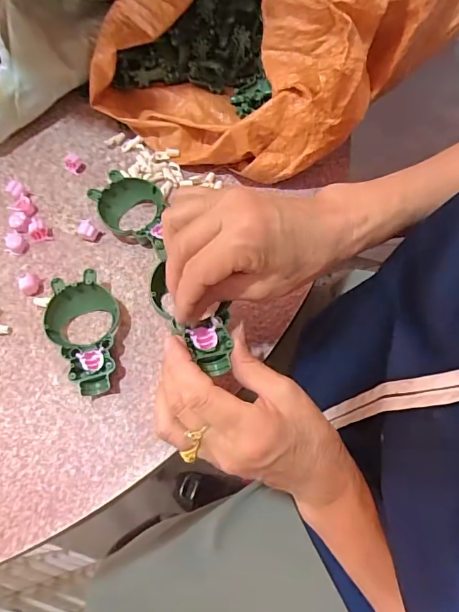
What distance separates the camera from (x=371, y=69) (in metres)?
0.395

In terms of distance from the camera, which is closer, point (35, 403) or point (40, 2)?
point (35, 403)

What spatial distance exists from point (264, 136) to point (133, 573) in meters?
0.483

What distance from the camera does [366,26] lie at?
1.069 ft

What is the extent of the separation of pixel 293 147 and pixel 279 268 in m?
0.176

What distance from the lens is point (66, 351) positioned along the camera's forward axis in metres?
0.346

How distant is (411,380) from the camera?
0.245 meters

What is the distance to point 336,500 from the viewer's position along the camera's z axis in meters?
0.267

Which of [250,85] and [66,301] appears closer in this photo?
[66,301]

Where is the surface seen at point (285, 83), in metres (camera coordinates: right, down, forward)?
(0.049, -0.194, 0.370)

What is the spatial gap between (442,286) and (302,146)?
203 millimetres

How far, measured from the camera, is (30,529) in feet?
1.008

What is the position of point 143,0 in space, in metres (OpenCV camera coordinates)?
(-0.087, -0.309, 0.432)

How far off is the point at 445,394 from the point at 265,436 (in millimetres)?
97

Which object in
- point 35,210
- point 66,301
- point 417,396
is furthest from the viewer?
point 35,210

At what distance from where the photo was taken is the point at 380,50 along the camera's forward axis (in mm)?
378

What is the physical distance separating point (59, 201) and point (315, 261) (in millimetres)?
293

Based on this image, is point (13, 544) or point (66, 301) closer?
point (13, 544)

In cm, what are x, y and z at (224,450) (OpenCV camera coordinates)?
(-0.3, 8.2, 24.3)

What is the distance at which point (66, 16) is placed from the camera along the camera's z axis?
0.485 metres

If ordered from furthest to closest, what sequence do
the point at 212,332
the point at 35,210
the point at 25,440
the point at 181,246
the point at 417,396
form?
the point at 35,210 > the point at 25,440 > the point at 212,332 > the point at 181,246 > the point at 417,396

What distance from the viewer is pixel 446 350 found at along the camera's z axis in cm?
22.7

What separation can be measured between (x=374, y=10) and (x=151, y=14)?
0.767 ft
